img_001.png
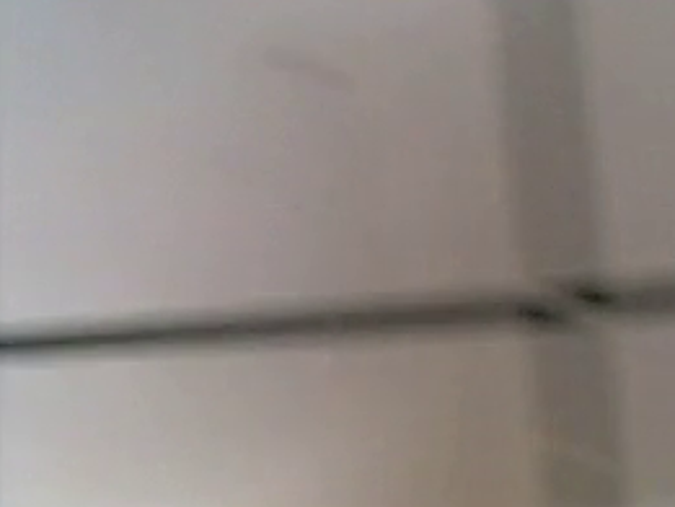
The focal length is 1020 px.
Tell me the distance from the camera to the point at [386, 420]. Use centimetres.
15.7 centimeters
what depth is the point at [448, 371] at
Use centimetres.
15.7 centimeters
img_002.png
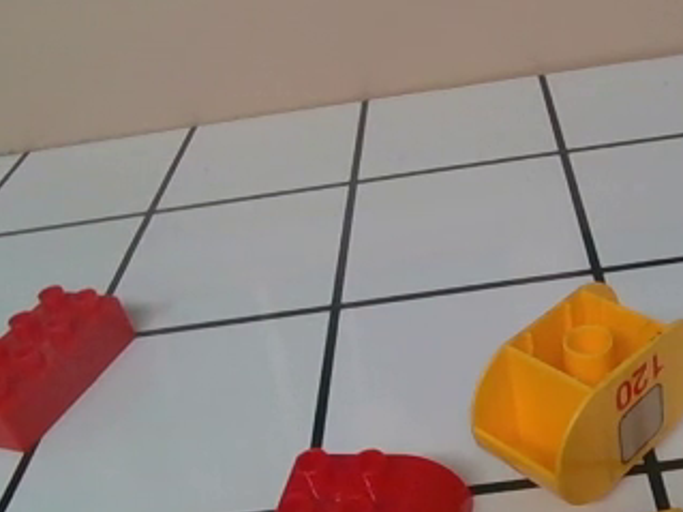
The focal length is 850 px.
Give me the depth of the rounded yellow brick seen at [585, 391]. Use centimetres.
19.8 centimeters
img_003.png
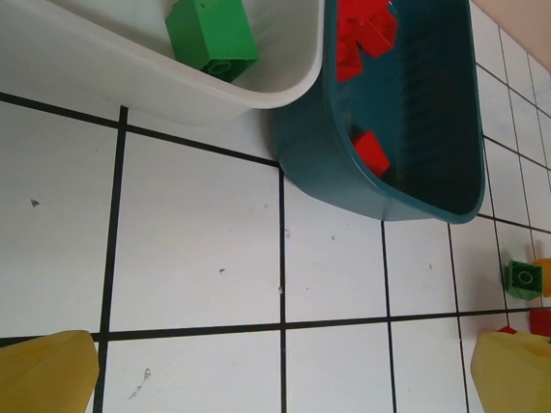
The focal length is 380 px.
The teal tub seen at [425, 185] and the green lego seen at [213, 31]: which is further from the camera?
The teal tub
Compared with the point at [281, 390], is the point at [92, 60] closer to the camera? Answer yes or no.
Yes
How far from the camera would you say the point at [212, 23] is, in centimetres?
19.4 centimeters
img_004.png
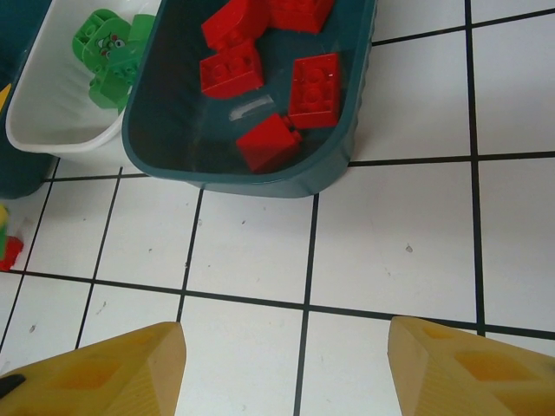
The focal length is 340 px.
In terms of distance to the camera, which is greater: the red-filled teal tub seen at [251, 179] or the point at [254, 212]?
The point at [254, 212]
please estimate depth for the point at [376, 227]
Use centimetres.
22.2 centimeters
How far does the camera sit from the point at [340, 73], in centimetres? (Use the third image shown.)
26.5 centimeters
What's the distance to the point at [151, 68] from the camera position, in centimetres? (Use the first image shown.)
16.8 centimeters
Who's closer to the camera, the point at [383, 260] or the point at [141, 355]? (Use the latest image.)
The point at [141, 355]
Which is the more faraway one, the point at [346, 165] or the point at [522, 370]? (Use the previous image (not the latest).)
The point at [346, 165]
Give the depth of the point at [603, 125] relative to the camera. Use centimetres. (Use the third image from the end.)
40.8 centimeters
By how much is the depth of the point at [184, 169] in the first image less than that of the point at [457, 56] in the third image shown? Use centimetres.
14.8 centimeters
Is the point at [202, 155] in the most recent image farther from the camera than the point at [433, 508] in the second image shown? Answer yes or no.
Yes
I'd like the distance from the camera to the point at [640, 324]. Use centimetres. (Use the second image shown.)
21.7 centimeters
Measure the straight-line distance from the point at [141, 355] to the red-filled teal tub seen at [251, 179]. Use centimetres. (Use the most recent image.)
12.9 centimeters
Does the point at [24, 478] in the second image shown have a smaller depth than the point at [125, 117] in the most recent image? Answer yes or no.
No
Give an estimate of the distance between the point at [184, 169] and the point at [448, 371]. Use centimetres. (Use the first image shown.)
5.3 centimeters
